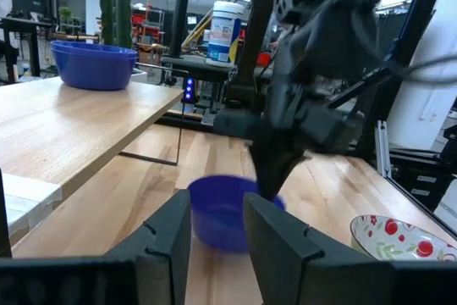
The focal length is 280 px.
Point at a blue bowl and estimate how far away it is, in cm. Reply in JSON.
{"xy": [90, 72], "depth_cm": 38.5}
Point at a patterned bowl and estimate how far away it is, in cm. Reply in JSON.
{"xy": [388, 238], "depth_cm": 33.1}
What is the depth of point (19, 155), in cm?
18.8
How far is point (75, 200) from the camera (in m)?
0.393
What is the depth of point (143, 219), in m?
0.370
